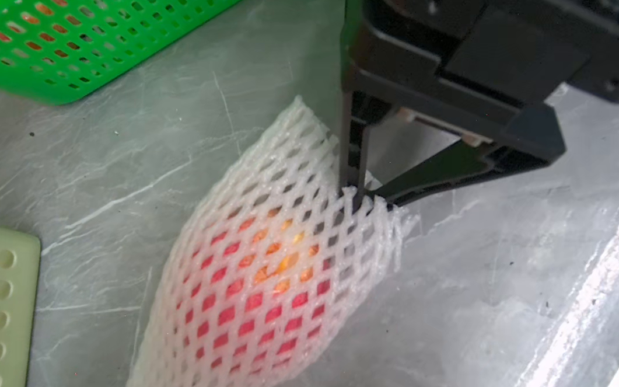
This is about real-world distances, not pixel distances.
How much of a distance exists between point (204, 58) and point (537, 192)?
188mm

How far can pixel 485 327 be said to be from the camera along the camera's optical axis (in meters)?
0.17

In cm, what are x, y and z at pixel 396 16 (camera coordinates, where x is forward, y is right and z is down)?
(9.2, 2.0, -3.7)

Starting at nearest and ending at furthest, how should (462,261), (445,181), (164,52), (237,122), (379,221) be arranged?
1. (445,181)
2. (379,221)
3. (462,261)
4. (237,122)
5. (164,52)

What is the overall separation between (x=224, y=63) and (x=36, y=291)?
0.16 m

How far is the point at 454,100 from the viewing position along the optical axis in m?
0.10

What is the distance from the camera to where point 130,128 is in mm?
234

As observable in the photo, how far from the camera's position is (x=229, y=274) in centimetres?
14.6

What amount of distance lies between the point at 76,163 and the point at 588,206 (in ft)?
0.89

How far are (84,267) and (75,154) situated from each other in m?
0.06

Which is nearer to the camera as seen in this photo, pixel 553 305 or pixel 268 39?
pixel 553 305

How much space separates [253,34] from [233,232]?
127mm

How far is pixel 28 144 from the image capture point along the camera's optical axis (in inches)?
9.75

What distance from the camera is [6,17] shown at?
0.17m

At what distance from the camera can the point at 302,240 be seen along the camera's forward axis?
0.483 feet

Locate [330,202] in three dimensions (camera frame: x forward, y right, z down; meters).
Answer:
(0.151, 0.008, 0.004)

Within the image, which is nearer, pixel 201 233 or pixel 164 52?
pixel 201 233

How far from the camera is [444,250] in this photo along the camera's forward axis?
0.593 ft

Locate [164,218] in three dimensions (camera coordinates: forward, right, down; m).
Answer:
(0.216, -0.079, 0.013)

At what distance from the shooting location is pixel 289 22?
0.23m

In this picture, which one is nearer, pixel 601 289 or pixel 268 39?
pixel 601 289

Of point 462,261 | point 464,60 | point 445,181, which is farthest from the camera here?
point 462,261

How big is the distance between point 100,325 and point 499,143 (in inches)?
8.24
